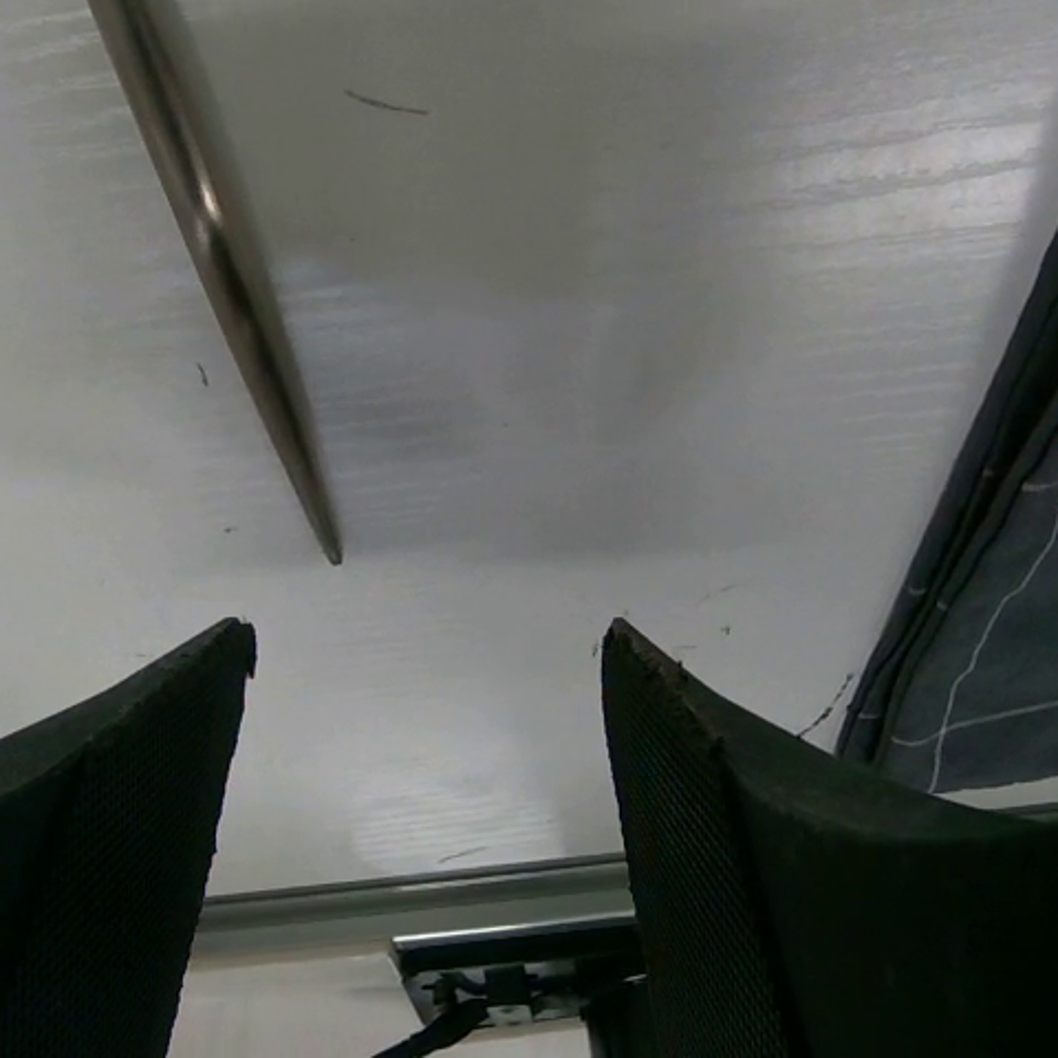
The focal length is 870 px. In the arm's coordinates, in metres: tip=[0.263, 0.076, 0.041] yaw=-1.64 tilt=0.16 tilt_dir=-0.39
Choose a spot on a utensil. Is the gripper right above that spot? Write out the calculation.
Utensil: pixel (221, 287)
Going straight down, the gripper lands at: (416, 506)
Error right in the image ~ -0.030 m
Error up in the image ~ 0.050 m
Image right, in the arm's axes = (cos(yaw), sin(yaw)) = (cos(-1.64), sin(-1.64)) = (-0.069, -0.998)
Image up, in the arm's axes = (-sin(yaw), cos(yaw)) = (0.998, -0.069)
Move = error right * image right + error up * image up = -0.030 * (-0.069, -0.998) + 0.050 * (0.998, -0.069) = (0.052, 0.026) m
Goal = tip + move = (0.263, 0.076) + (0.052, 0.026) = (0.315, 0.102) m
Distance to move = sqrt(0.052**2 + 0.026**2) = 0.058 m
Lined up (within 0.02 m)? 0.058 >= 0.02, so no
